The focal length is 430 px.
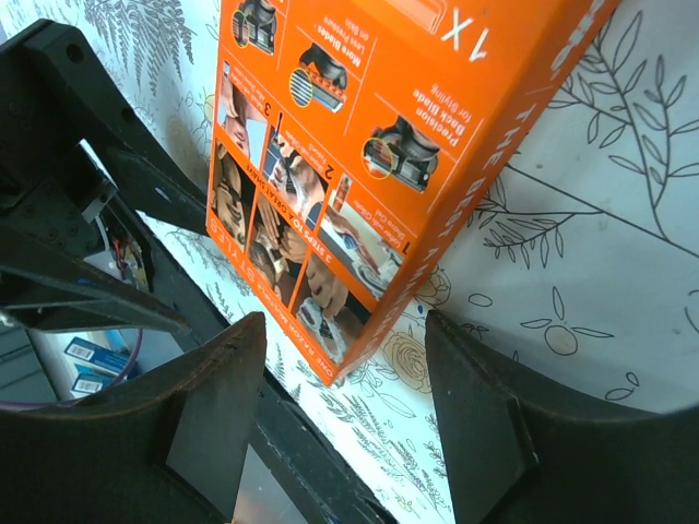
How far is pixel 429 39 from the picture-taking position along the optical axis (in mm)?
86

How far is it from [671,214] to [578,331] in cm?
3.8

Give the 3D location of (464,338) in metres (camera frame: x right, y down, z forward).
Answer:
(0.030, 0.019, 0.114)

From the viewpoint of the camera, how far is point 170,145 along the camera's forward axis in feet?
0.880

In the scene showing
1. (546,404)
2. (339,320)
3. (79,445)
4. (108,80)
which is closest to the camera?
(79,445)

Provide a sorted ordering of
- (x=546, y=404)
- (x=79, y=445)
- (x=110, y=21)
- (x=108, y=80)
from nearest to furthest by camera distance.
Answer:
(x=79, y=445) < (x=546, y=404) < (x=108, y=80) < (x=110, y=21)

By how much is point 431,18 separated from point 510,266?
0.068 metres

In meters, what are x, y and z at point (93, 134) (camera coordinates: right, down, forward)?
(-0.124, -0.064, 0.205)

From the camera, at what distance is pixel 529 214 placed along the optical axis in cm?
11.1

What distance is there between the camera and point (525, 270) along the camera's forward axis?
11.8 centimetres

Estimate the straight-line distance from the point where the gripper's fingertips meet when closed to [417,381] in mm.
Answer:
46

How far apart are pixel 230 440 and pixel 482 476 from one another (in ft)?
0.195

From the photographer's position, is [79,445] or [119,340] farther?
[119,340]

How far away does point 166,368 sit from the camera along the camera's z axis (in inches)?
3.70

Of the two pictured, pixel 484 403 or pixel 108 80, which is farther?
pixel 108 80

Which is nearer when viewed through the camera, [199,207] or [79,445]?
[79,445]

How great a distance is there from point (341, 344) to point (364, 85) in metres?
0.088

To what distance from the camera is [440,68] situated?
0.087 m

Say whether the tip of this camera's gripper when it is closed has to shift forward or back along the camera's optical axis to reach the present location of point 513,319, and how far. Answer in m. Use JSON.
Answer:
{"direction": "back", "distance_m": 0.023}

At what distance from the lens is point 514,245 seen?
0.117m

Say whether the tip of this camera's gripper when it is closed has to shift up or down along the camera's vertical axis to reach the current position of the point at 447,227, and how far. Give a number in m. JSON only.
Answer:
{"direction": "up", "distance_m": 0.029}

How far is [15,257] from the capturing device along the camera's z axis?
0.544ft

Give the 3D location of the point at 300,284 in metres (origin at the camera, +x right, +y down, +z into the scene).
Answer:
(-0.018, 0.006, 0.158)

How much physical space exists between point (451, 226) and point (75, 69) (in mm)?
178

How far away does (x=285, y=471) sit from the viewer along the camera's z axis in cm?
34.4

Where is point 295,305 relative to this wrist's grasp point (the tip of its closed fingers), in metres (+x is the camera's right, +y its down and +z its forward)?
(-0.020, -0.004, 0.019)

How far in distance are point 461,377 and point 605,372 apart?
0.135ft
